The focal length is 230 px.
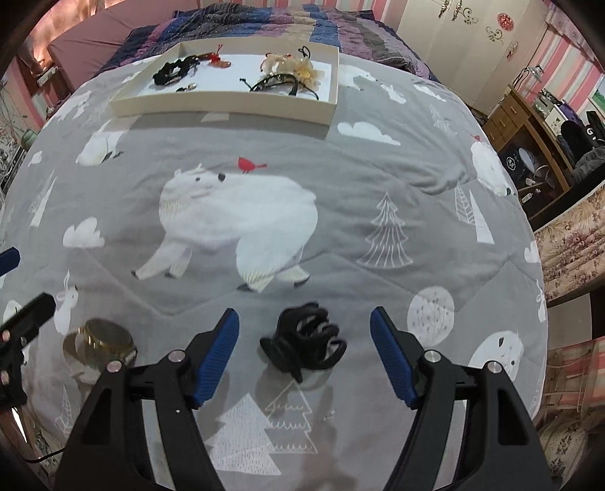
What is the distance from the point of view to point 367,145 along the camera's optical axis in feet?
0.812

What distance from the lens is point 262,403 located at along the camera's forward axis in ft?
0.459

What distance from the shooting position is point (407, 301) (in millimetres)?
183

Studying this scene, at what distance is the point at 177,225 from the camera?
0.594 ft

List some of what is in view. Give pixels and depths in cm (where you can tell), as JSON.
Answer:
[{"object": "tangled black cord bracelet", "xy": [304, 346]}, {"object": "pale cream strap", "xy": [77, 366]}, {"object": "red-and-amber charm", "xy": [216, 60], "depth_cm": 29.2}, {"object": "black scrunchy-like band", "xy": [171, 71]}, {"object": "black corded bracelet", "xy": [280, 81]}]

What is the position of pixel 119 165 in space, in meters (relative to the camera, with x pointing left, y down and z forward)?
(0.216, -0.097, 0.197)

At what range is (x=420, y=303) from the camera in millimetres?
184

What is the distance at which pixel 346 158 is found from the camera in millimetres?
234

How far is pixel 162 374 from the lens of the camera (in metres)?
0.062

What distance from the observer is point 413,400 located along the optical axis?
59 mm

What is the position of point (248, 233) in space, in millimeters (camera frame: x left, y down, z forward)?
(45, -12, 187)

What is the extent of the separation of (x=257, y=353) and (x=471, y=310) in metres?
0.209

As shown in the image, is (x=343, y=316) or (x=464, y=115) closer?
(x=343, y=316)

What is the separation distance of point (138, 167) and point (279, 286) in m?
0.202

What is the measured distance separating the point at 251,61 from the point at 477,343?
52.0 centimetres

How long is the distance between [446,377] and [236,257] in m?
0.161

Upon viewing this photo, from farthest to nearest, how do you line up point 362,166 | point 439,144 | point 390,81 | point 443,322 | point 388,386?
point 390,81 → point 439,144 → point 362,166 → point 443,322 → point 388,386

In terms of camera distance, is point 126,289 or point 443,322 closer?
point 126,289
